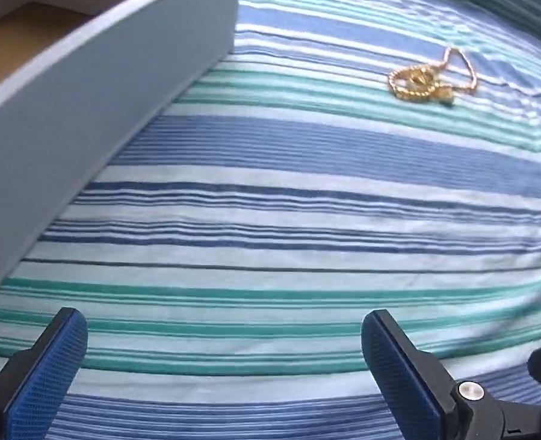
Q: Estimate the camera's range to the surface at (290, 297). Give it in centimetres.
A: approximately 20.8 centimetres
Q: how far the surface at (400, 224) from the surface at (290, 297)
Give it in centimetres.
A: approximately 9.9 centimetres
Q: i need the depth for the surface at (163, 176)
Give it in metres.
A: approximately 0.236 metres
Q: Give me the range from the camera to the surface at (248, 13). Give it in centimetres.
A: approximately 37.4 centimetres
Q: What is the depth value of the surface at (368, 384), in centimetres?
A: approximately 18.7 centimetres
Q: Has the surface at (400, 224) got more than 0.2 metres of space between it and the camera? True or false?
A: true
